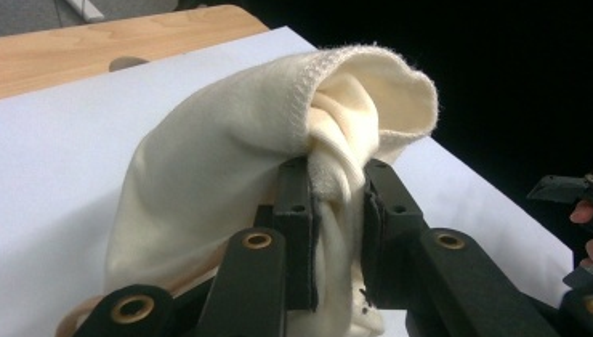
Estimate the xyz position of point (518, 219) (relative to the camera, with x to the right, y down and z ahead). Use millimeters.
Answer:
(284, 65, 439)

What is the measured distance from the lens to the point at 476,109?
2.591 feet

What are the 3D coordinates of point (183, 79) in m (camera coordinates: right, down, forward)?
(-0.116, -0.091, 0.359)

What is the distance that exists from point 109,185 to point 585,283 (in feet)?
1.11

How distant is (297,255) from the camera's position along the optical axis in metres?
0.08

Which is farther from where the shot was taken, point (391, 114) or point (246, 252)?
point (391, 114)

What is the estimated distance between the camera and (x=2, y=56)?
1.030 ft

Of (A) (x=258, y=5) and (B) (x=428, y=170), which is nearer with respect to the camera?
(B) (x=428, y=170)

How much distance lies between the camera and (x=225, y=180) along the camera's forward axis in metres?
0.11

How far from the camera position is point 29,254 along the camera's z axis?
0.665ft

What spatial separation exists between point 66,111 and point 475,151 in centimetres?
81.7

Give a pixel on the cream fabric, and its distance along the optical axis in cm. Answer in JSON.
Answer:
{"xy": [281, 142], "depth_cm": 9.5}

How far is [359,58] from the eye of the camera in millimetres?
100

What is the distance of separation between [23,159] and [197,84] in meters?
0.17

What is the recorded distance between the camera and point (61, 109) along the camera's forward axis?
277 mm

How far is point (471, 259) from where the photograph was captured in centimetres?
6.5

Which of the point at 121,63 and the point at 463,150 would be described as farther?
the point at 463,150

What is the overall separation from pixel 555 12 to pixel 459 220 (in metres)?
0.52
